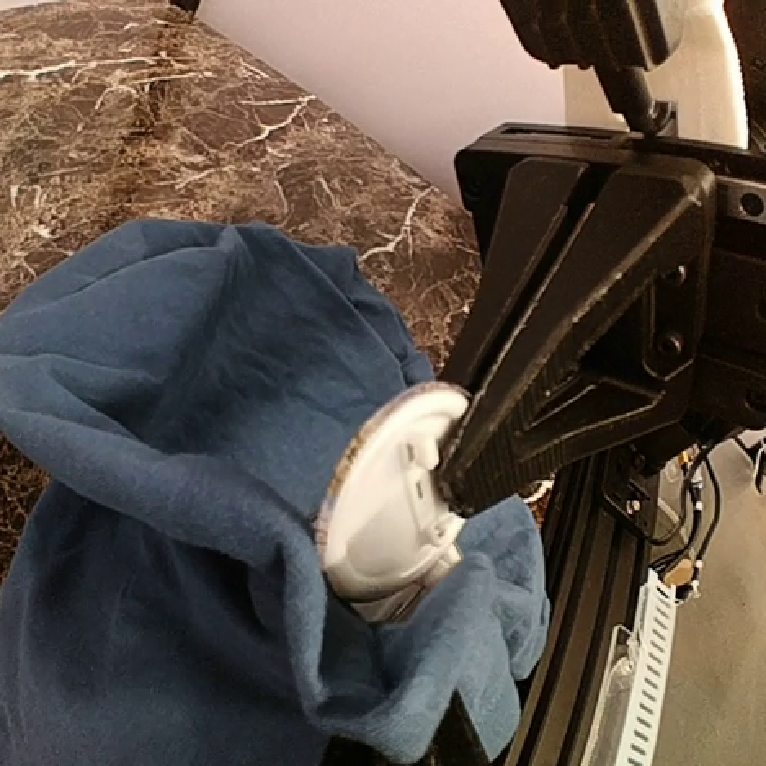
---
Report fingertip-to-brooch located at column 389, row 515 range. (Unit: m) 0.03 metres
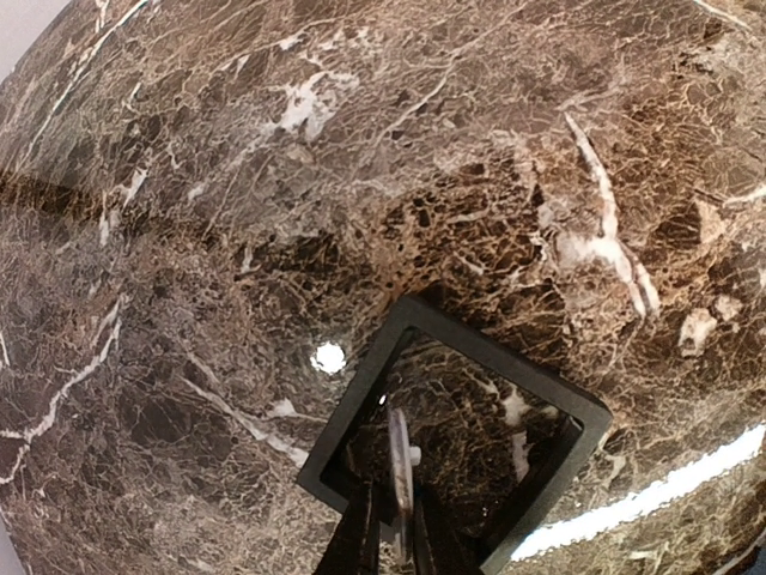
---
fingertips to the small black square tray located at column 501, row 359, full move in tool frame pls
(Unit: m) right 0.03 metres / up 0.03 metres / forward 0.02 metres
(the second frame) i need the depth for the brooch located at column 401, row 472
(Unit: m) 0.09 metres
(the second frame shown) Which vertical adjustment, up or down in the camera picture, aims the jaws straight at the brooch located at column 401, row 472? up
